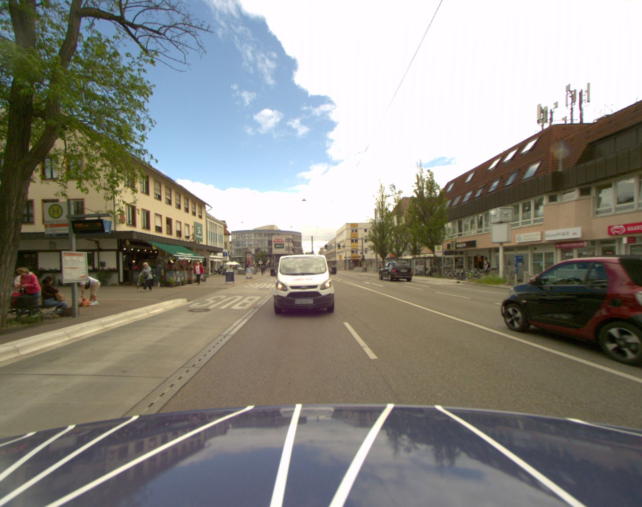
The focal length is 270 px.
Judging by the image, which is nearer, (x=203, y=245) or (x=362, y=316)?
(x=362, y=316)

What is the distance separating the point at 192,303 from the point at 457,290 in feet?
50.0

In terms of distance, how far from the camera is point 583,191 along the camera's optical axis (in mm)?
22254

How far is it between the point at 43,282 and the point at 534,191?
105ft

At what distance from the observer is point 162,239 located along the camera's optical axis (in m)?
20.3

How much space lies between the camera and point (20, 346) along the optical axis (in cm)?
464

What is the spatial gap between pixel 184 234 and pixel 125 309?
2110cm

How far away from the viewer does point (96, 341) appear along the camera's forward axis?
219 inches

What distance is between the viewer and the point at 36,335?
572cm

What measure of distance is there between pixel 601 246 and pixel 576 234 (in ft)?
6.25

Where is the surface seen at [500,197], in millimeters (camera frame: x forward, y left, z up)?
(28706, -17522, 5444)

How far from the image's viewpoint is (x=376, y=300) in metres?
11.9

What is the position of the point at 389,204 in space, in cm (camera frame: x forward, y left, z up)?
(5253, -1255, 888)

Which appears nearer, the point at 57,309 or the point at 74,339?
the point at 74,339

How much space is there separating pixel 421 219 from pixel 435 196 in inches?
108

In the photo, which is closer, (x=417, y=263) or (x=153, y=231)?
(x=153, y=231)

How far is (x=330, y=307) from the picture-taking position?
30.4 feet

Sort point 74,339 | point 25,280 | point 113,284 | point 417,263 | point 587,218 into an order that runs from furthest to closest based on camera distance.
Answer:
point 417,263 → point 587,218 → point 113,284 → point 25,280 → point 74,339

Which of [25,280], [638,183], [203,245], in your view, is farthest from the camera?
[203,245]

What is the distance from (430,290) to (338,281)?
9429mm

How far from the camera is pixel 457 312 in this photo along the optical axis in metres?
8.84

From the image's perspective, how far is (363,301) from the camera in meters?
11.9

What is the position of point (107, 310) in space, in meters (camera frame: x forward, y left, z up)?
(9.50, 8.06, -2.15)
